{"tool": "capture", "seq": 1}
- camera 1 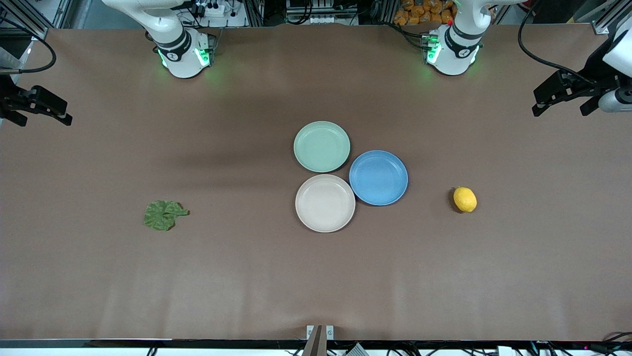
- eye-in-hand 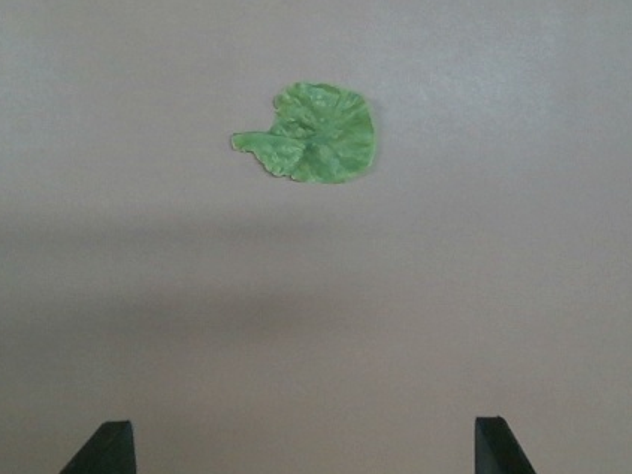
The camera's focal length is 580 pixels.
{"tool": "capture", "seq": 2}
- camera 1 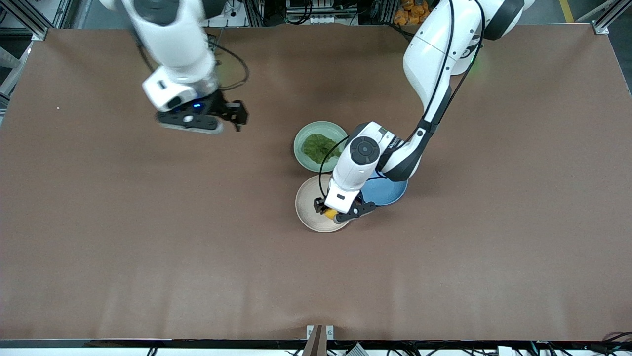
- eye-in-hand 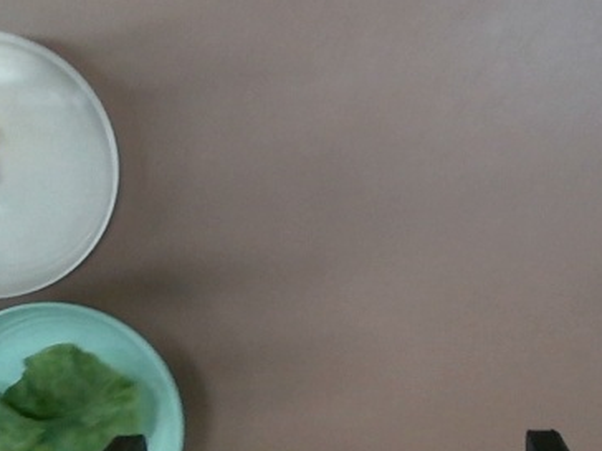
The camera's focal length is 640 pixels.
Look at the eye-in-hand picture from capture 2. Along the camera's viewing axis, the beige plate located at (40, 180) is 0.52m out.
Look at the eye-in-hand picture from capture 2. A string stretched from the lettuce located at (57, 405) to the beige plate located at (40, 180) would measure 0.18m.
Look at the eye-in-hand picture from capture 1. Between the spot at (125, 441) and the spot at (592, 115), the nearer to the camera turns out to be the spot at (125, 441).
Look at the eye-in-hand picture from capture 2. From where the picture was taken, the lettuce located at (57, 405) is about 0.53m away.
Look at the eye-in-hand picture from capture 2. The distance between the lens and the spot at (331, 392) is 0.53m.
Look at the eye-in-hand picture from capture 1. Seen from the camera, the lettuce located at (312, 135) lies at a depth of 0.60m.
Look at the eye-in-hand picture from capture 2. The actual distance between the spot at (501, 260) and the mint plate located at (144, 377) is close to 0.30m.
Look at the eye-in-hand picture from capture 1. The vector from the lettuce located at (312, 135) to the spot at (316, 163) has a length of 0.03m.
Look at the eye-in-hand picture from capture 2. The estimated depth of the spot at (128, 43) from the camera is 0.50m.
